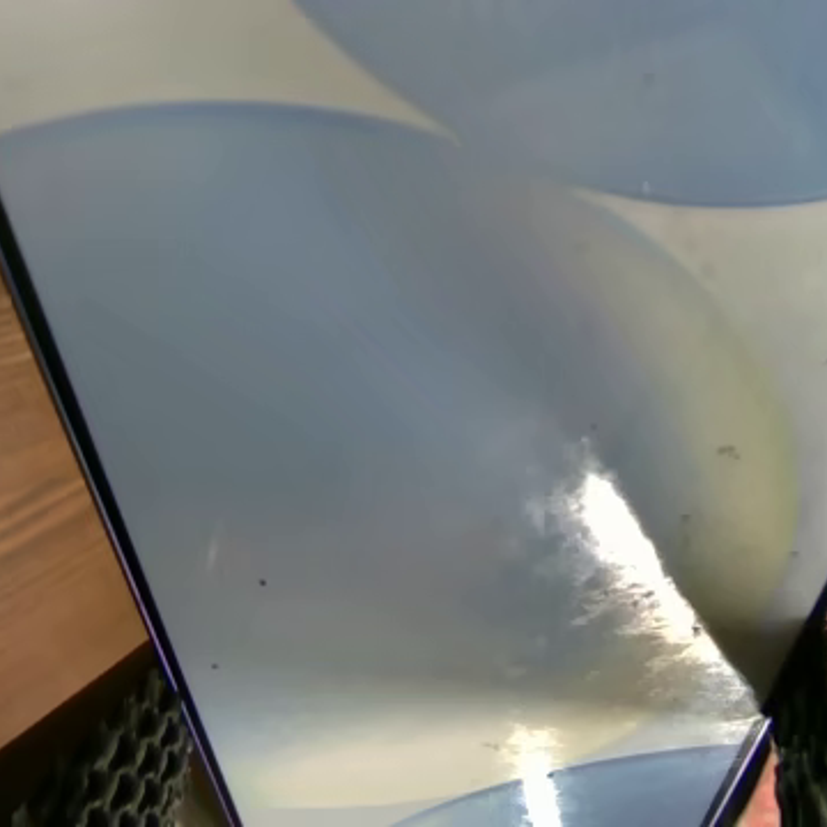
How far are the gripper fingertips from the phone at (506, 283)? From the end effector fingertips to the phone at (506, 283) it is 6 cm.
